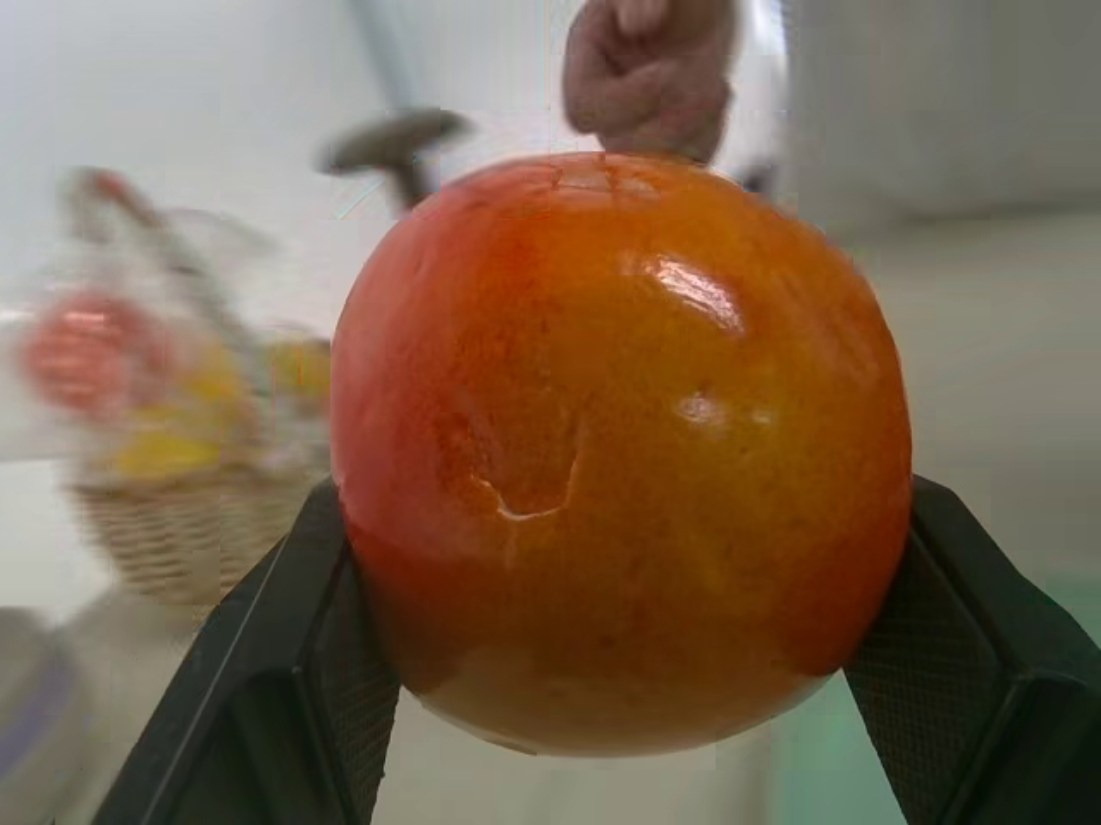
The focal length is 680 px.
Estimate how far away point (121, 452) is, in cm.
37.4
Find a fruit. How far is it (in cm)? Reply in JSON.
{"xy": [621, 421], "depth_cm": 6.0}
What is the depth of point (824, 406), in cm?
6.3
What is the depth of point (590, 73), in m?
0.307
